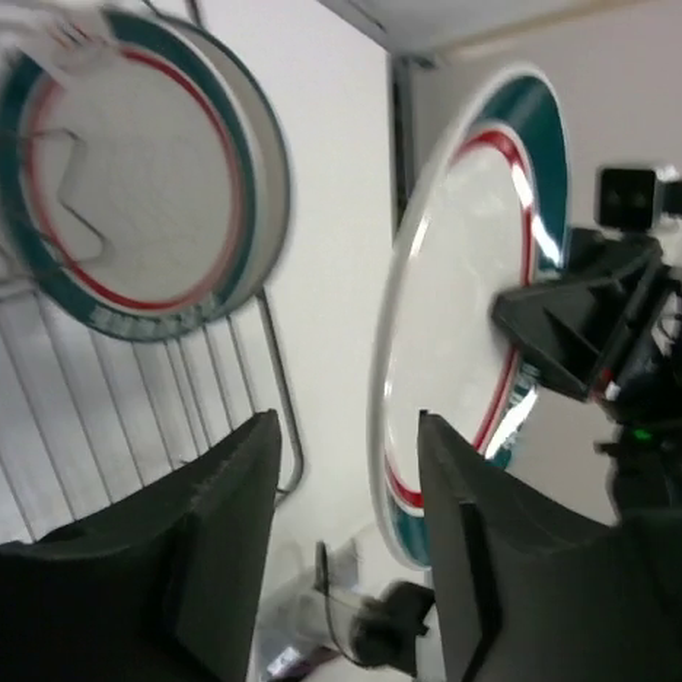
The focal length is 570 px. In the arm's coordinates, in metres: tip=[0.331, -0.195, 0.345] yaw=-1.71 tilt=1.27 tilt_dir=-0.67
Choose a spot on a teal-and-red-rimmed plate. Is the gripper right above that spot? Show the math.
Teal-and-red-rimmed plate: pixel (124, 166)
Where the gripper would land: left of the image
Error right in the image: about 0.083 m
Error up in the image: about 0.151 m
Image right, in the arm's axes = (cos(yaw), sin(yaw)) = (cos(-1.71), sin(-1.71)) = (-0.139, -0.990)
Image up, in the arm's axes = (-sin(yaw), cos(yaw)) = (0.990, -0.139)
Move = error right * image right + error up * image up = 0.083 * (-0.139, -0.990) + 0.151 * (0.990, -0.139) = (0.138, -0.103) m
Target = tip + move = (0.331, -0.195) + (0.138, -0.103) = (0.469, -0.298) m
Length of the move = sqrt(0.138^2 + (-0.103)^2) = 0.172 m
Lined up (within 0.02 m)? 0.172 >= 0.02, so no
